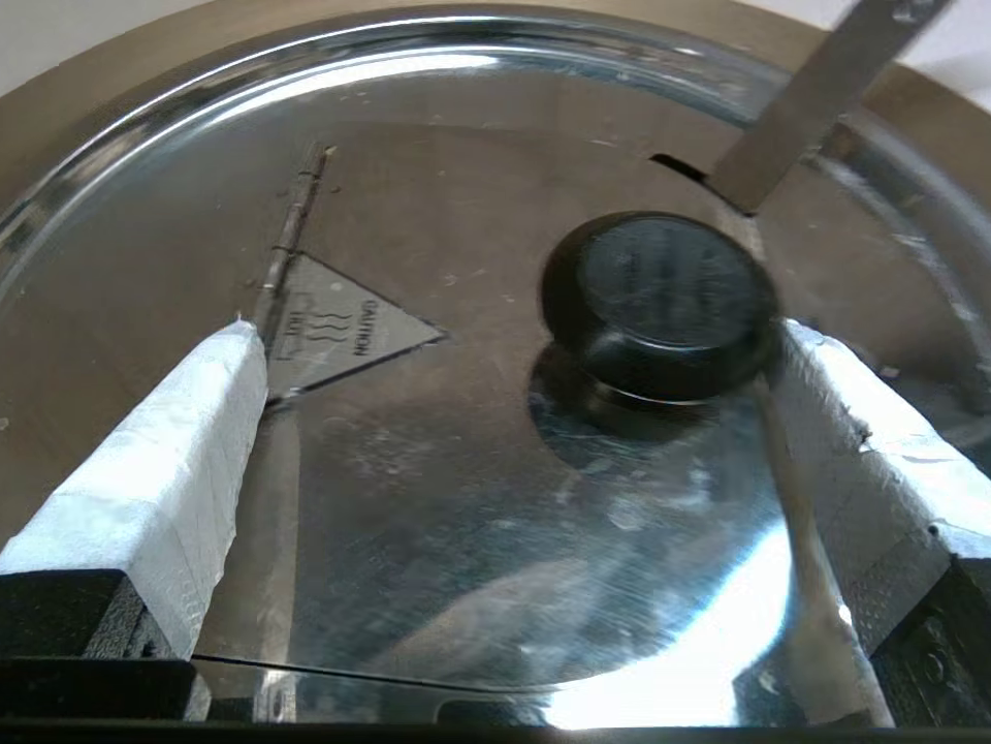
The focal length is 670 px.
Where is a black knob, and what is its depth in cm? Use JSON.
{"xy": [659, 296], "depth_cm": 11.7}
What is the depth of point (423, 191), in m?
0.164
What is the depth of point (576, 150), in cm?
17.2
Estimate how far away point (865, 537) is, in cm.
8.9
